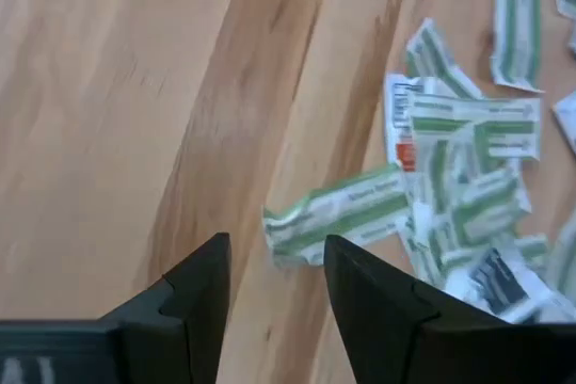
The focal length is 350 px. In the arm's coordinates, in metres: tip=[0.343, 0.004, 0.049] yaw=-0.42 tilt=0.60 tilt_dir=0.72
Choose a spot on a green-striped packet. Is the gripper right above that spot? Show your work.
Green-striped packet: at (352, 209)
Spot straight below the gripper: (247, 256)
Offset right in the picture: about 0.052 m
Offset up in the picture: about 0.022 m
Picture right, in the arm's axes = (cos(yaw), sin(yaw)) = (cos(-0.42), sin(-0.42)) = (0.913, -0.408)
Picture up, in the arm's axes = (-sin(yaw), cos(yaw)) = (0.408, 0.913)
Move = offset right * picture right + offset up * picture up = 0.052 * (0.913, -0.408) + 0.022 * (0.408, 0.913) = (0.056, -0.001) m
Target = tip + move = (0.343, 0.004) + (0.056, -0.001) = (0.399, 0.003) m
Distance to move = sqrt(0.056^2 + (-0.001)^2) = 0.056 m
Lined up (within 0.02 m)? 0.056 >= 0.02, so no
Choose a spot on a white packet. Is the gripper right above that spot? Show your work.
White packet: at (573, 107)
Spot straight below the gripper: (247, 256)
Offset right in the picture: about 0.207 m
Offset up in the picture: about 0.091 m
Picture right, in the arm's axes = (cos(yaw), sin(yaw)) = (cos(-0.42), sin(-0.42)) = (0.913, -0.408)
Picture up, in the arm's axes = (-sin(yaw), cos(yaw)) = (0.408, 0.913)
Move = offset right * picture right + offset up * picture up = 0.207 * (0.913, -0.408) + 0.091 * (0.408, 0.913) = (0.226, -0.001) m
Target = tip + move = (0.343, 0.004) + (0.226, -0.001) = (0.569, 0.003) m
Distance to move = sqrt(0.226^2 + (-0.001)^2) = 0.226 m
Lined up (within 0.02 m)? 0.226 >= 0.02, so no
